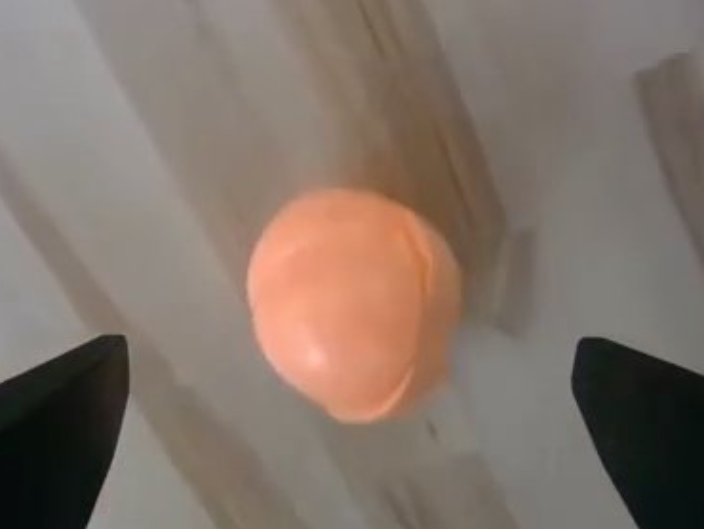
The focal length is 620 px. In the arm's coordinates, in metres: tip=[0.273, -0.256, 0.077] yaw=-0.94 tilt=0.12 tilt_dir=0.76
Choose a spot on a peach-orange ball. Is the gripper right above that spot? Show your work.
Peach-orange ball: at (354, 303)
Spot straight below the gripper: (344, 302)
Gap right in the image ≈ 0.003 m
Gap up in the image ≈ 0.000 m
Image right, in the arm's axes = (cos(yaw), sin(yaw)) = (cos(-0.94), sin(-0.94)) = (0.590, -0.808)
Image up, in the arm's axes = (-sin(yaw), cos(yaw)) = (0.808, 0.590)
Move = gap right × image right + gap up × image up = 0.003 × (0.590, -0.808) + 0.000 × (0.808, 0.590) = (0.002, -0.002) m
Target = tip + move = (0.273, -0.256) + (0.002, -0.002) = (0.275, -0.258) m
Distance to move = √(0.002² + (-0.002)²) = 0.003 m
Lined up (within 0.02 m)? 0.003 < 0.02, so yes
